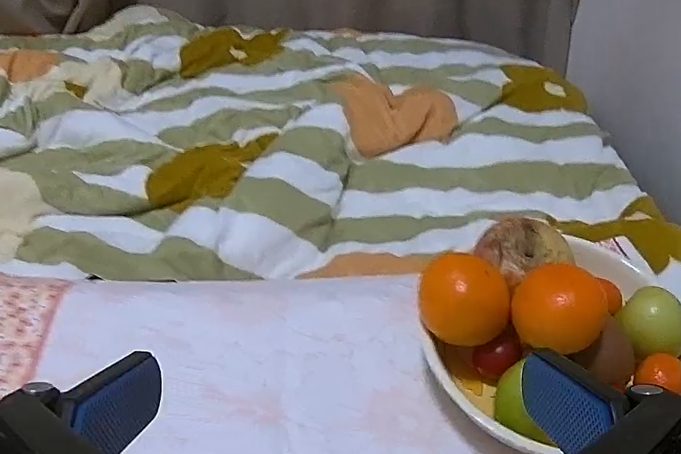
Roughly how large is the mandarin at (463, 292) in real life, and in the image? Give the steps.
Physical size ~ 5.4 cm
Edge pixels: (463, 254), (463, 345)
Apparent size = 345 - 254 = 91 px
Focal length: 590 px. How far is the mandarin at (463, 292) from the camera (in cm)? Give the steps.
Distance from the camera = focal length * physical size / apparent size = 590 * 5.4 / 91 = 35.0 cm
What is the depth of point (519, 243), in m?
0.38
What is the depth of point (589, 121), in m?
1.01
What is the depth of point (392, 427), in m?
0.34
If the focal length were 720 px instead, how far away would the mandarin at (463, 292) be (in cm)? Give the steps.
Distance from the camera = focal length * physical size / apparent size = 720 * 5.4 / 91 = 42.7 cm
